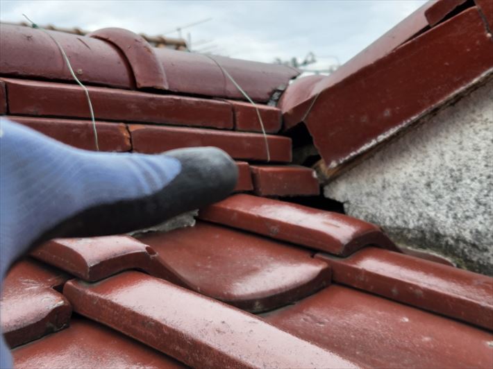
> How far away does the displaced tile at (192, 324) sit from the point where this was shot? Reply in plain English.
The camera is separated from the displaced tile at (192, 324) by 58.1 centimetres.
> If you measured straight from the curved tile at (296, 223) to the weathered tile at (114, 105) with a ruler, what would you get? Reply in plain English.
The direct distance between the curved tile at (296, 223) and the weathered tile at (114, 105) works out to 23.9 centimetres.
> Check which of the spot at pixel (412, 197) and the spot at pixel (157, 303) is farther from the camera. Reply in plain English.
Measured from the camera, the farther of the spot at pixel (412, 197) and the spot at pixel (157, 303) is the spot at pixel (412, 197).
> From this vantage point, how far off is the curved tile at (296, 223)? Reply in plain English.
From the lens, the curved tile at (296, 223) is about 79.7 centimetres away.
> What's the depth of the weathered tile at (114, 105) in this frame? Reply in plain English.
The weathered tile at (114, 105) is at a depth of 83.6 centimetres.
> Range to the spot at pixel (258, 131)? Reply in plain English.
In this image, the depth of the spot at pixel (258, 131) is roughly 97.5 centimetres.
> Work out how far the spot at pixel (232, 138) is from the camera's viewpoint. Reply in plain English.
Seen from the camera, the spot at pixel (232, 138) lies at a depth of 92.0 centimetres.
